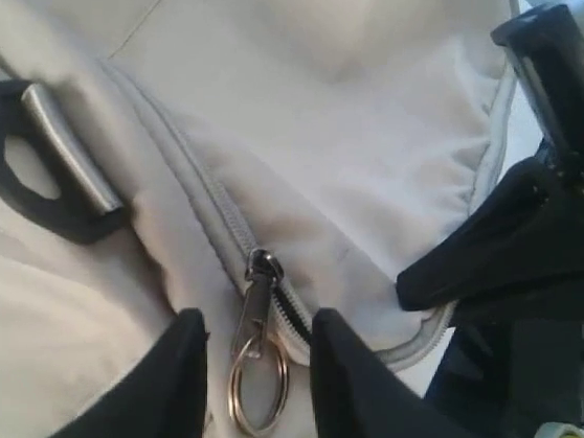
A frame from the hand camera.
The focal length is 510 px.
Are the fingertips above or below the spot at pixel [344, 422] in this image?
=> above
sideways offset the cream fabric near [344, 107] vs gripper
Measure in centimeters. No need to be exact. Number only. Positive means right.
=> +6
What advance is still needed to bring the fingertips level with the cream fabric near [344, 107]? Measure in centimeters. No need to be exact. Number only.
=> 23
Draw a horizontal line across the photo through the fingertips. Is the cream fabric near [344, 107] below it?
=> no
